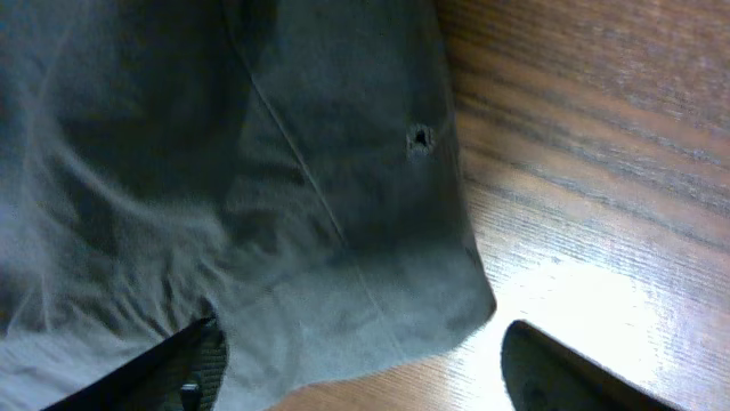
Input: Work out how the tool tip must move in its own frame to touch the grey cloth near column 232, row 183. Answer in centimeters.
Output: 3.4 cm to the left, then 3.6 cm up, then 1.9 cm forward.
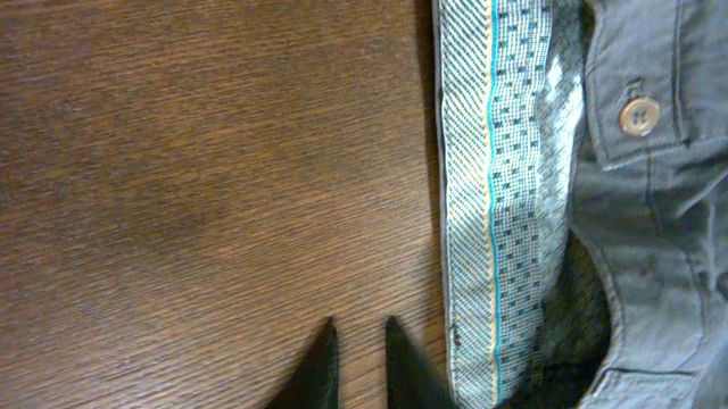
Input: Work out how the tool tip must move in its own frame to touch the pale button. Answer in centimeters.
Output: 11.5 cm to the right, then 4.0 cm up, then 8.2 cm forward.
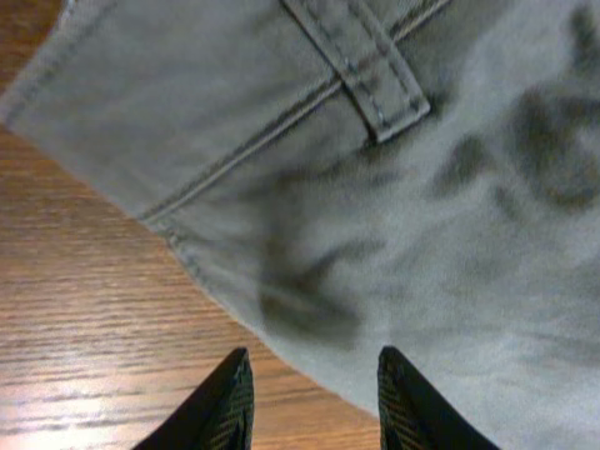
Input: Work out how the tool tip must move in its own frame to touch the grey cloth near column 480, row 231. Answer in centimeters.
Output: 5.4 cm to the right, then 1.2 cm up, then 4.8 cm forward.
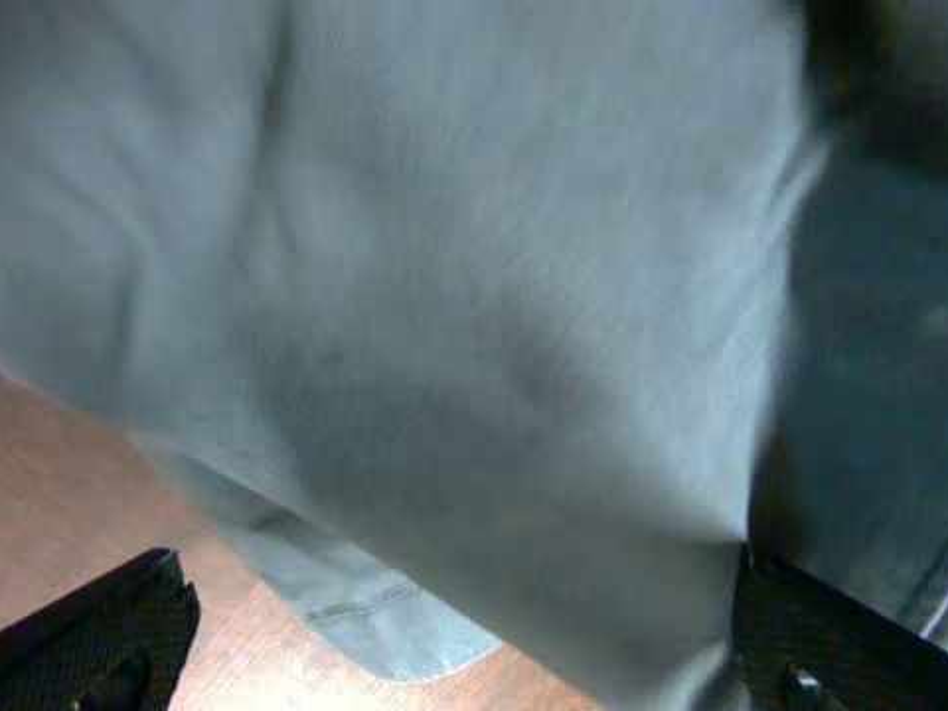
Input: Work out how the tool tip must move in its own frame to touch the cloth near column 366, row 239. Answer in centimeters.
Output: 2.2 cm to the left, then 3.5 cm up, then 6.9 cm forward.
